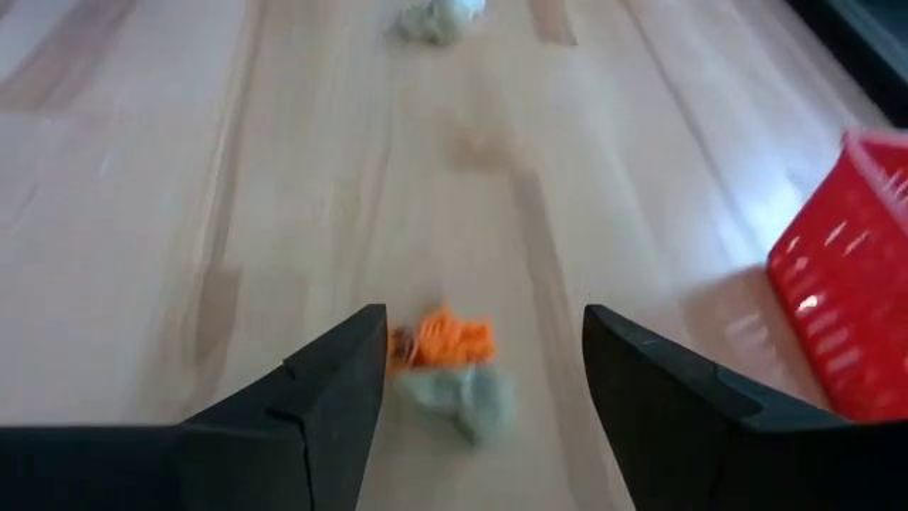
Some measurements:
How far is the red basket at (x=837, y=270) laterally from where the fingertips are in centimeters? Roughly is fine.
right 12
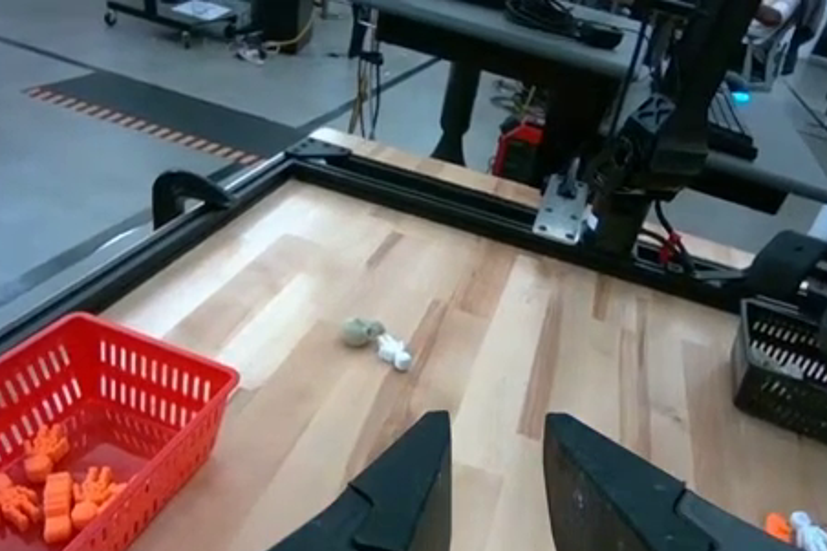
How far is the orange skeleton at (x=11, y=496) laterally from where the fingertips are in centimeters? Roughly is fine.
left 23
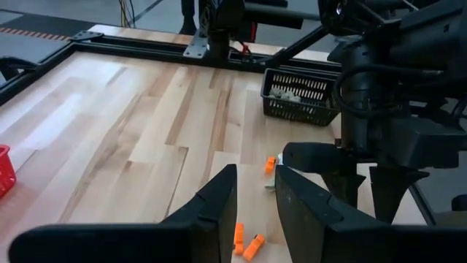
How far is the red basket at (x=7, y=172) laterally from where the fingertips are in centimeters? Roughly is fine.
left 31
